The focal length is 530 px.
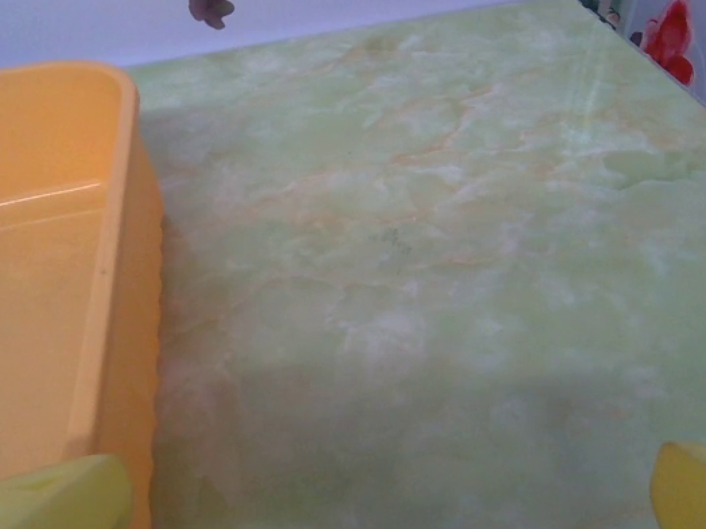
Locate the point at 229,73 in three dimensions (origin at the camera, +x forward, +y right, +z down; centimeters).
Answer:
(35.7, -8.2, -12.8)

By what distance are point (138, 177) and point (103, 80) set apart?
63mm

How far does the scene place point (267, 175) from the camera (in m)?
0.275

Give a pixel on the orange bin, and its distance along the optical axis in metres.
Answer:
(39,310), 0.222 metres

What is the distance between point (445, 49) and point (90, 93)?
0.726 feet

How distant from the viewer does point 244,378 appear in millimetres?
193

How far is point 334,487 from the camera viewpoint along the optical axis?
16.2 centimetres

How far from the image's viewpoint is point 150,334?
0.186 m

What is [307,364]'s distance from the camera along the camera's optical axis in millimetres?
194

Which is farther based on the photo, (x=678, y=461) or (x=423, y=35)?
(x=423, y=35)

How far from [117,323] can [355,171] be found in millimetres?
154

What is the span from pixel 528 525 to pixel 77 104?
247 millimetres

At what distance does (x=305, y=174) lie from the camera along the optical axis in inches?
10.72

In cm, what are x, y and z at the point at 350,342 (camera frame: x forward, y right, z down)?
(19.8, -0.1, 3.0)

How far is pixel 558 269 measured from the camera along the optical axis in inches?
8.29

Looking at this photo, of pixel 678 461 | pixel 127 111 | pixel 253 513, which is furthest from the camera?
pixel 127 111

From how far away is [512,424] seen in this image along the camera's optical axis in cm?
16.9

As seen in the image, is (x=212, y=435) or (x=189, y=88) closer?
(x=212, y=435)
